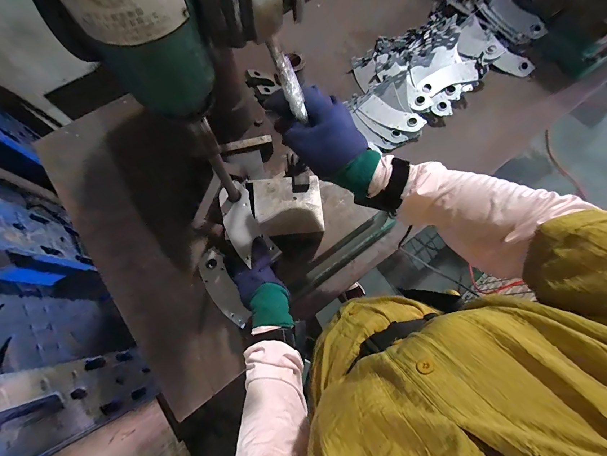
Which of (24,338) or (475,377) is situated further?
(24,338)

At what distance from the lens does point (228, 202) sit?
0.509 metres

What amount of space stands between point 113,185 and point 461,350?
0.787 meters

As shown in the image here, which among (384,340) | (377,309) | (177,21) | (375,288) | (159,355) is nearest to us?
(177,21)

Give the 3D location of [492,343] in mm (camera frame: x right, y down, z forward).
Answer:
(146, 89, 210)

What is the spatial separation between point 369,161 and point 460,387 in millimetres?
242

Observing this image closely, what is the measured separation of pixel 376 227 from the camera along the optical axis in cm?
62.1

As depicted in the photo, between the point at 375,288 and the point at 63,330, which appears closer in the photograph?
the point at 63,330

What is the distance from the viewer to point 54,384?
0.523 m

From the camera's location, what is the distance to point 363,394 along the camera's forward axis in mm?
231

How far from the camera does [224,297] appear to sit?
1.889 feet

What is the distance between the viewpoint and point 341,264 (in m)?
0.601

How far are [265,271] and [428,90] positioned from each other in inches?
26.02

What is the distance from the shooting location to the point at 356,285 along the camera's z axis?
1.312 meters

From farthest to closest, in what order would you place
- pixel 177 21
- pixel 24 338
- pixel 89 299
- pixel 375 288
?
pixel 375 288, pixel 89 299, pixel 24 338, pixel 177 21

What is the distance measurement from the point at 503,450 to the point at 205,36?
1.161 ft

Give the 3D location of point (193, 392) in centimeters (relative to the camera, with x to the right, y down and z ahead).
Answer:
(-21.8, 32.7, 54.1)

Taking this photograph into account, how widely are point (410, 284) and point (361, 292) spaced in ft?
0.779

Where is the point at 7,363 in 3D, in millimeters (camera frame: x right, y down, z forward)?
(-643, 294, 590)

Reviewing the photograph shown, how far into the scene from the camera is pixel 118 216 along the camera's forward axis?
25.81 inches

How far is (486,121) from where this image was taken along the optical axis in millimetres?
783

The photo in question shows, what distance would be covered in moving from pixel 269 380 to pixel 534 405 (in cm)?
28.5

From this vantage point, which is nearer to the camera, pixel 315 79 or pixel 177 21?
pixel 177 21
